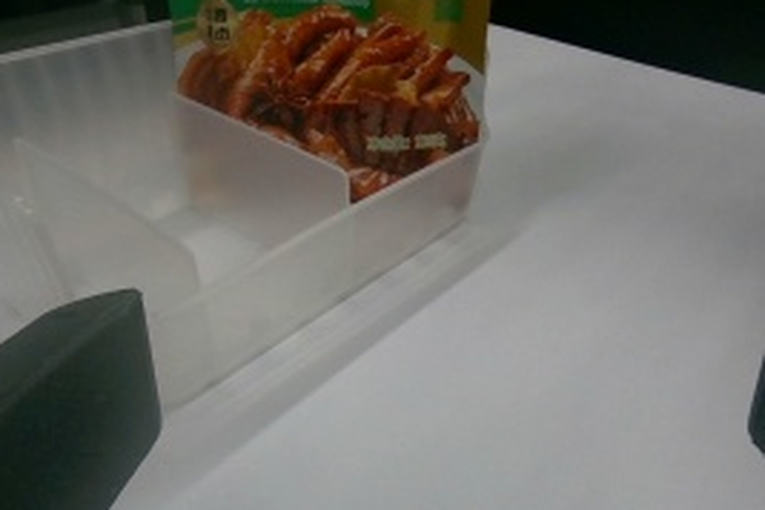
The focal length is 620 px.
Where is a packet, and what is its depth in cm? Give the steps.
Pixel: (342, 67)
Edge pixels: (181, 94), (479, 94)
Apparent span = 479 - 181 = 298 px
Real span ≈ 15.2 cm
Depth = focal length · real span / apparent span = 620 · 15.2 / 298 = 31.6 cm
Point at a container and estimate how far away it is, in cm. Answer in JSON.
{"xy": [147, 224], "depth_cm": 22.3}
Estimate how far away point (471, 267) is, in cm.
32.2
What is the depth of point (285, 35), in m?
0.30
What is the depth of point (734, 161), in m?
0.45
